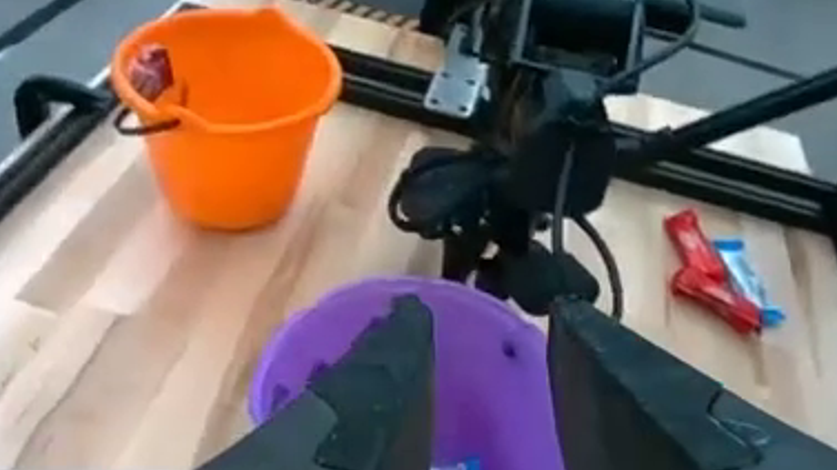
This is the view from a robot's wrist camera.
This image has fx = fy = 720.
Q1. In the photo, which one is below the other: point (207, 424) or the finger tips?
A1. point (207, 424)

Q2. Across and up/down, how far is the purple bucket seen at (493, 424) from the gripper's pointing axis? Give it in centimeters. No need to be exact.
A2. right 3 centimeters, down 23 centimeters

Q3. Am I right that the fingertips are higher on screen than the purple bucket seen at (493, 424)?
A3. yes

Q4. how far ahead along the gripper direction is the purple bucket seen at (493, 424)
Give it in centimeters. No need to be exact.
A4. 28 centimeters

